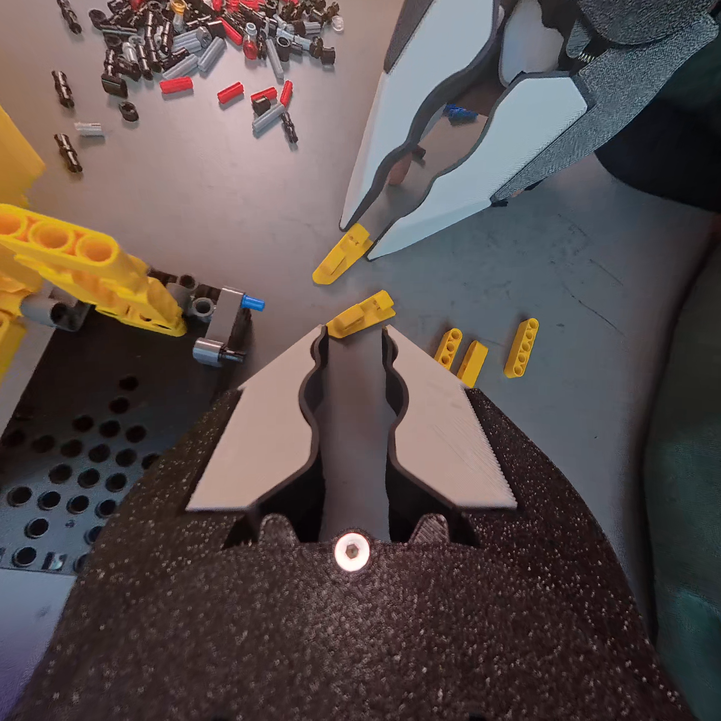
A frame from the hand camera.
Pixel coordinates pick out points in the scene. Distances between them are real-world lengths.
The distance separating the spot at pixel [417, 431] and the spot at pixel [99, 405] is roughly 10.8 centimetres.
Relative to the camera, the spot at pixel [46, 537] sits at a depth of 9.4 centimetres.
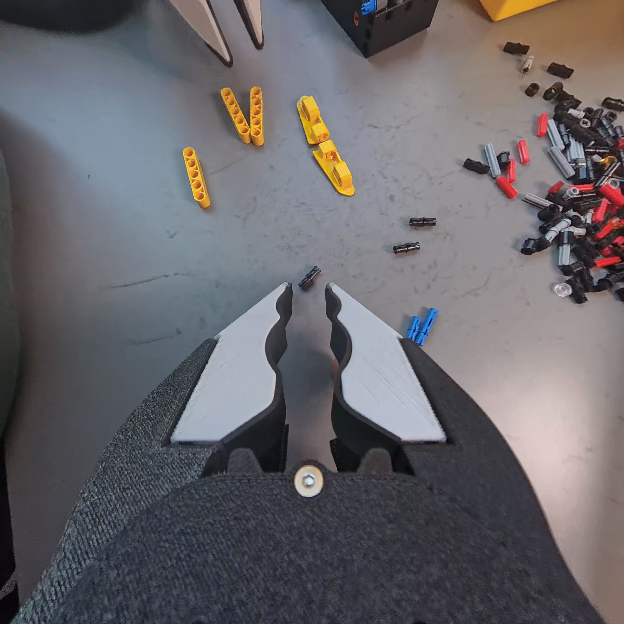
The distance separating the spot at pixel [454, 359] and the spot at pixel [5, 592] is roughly 26.6 centimetres.
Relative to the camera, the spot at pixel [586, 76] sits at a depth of 19.1 centimetres.
